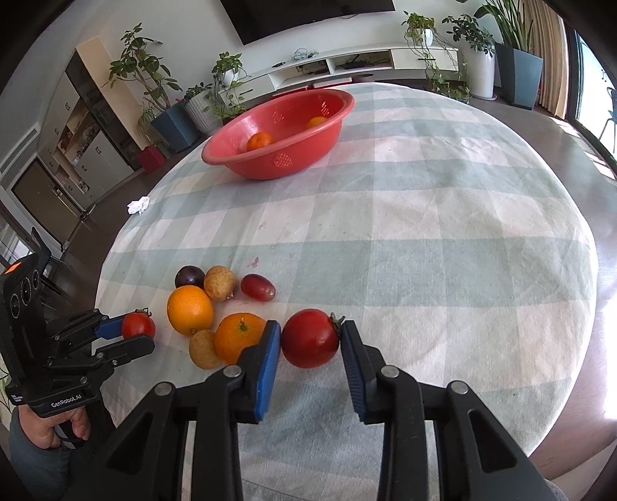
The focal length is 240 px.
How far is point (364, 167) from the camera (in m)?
0.224
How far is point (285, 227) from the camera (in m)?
0.209
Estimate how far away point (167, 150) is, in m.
2.231
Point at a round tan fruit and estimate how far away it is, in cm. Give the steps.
Position in the image: (219, 283)
Opposite edges: (220, 265), (220, 301)
Apparent size = 301 - 265 = 36 px
True size: about 2.8 cm
Depth = focal length * true size / apparent size = 240 * 2.8 / 36 = 18.7 cm
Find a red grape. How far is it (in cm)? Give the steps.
Position in the image: (257, 286)
Opposite edges: (252, 299), (263, 277)
Apparent size = sqrt((263 - 252)^2 + (299 - 277)^2) = 25 px
True size: about 1.8 cm
Depth = focal length * true size / apparent size = 240 * 1.8 / 25 = 17.3 cm
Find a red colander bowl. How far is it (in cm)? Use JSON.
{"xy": [278, 170], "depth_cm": 23.4}
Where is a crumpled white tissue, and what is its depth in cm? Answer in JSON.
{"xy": [139, 205], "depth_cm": 35.1}
